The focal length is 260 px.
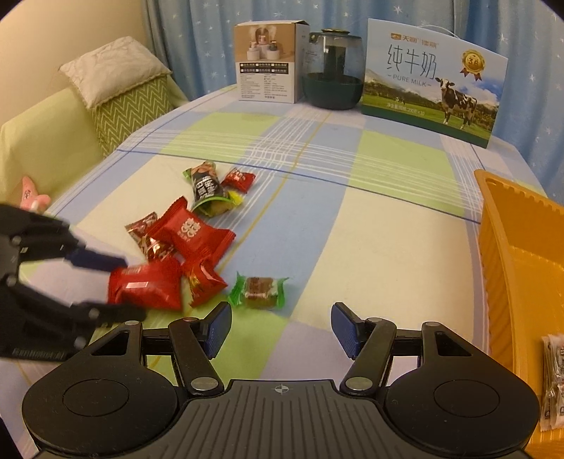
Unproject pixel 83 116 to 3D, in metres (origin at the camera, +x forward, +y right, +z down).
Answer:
(0.837, -0.879, -0.569)

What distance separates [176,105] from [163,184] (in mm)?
1058

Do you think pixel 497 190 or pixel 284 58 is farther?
pixel 284 58

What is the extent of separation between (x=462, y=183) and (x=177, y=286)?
36.5cm

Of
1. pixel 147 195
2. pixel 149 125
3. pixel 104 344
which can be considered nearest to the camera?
pixel 104 344

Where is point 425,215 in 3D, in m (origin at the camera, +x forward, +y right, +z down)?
(0.255, 0.156, -0.031)

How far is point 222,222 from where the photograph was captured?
258 millimetres

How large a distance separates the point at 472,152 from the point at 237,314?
18.68 inches

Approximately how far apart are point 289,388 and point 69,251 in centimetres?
20.0

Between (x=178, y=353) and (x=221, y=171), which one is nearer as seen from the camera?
(x=178, y=353)

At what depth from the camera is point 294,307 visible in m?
0.192

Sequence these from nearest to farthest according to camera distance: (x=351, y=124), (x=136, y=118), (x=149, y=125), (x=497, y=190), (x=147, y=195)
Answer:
1. (x=497, y=190)
2. (x=147, y=195)
3. (x=351, y=124)
4. (x=149, y=125)
5. (x=136, y=118)

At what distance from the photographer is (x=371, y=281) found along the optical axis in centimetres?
20.4

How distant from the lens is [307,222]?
0.826ft

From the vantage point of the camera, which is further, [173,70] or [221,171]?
[173,70]

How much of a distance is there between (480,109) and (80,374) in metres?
0.591

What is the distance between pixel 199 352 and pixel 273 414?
33 mm

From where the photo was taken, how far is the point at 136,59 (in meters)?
0.847

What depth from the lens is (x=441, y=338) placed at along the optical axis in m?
0.075

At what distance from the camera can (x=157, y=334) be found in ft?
0.280

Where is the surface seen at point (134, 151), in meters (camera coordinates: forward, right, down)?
(0.392, -0.254, -0.161)

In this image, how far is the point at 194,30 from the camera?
2.897 feet

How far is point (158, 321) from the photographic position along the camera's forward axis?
7.24 inches
